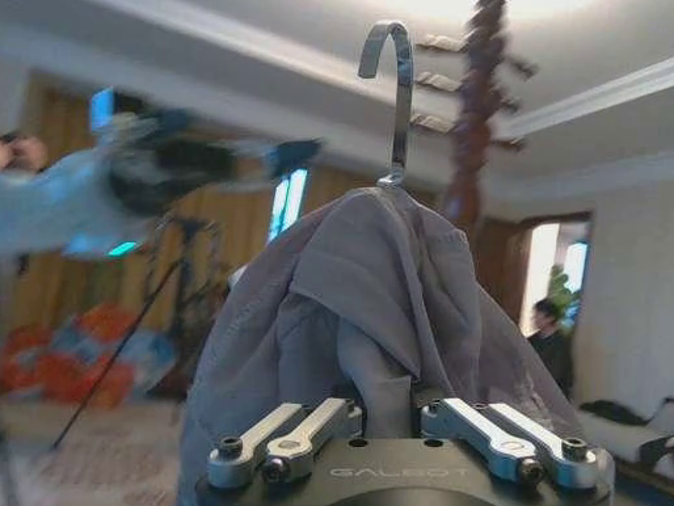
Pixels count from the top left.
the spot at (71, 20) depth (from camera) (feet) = 11.7
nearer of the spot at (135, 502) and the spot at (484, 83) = spot at (484, 83)
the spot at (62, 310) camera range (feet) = 14.0
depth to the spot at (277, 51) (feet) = 11.8
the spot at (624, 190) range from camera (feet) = 14.0
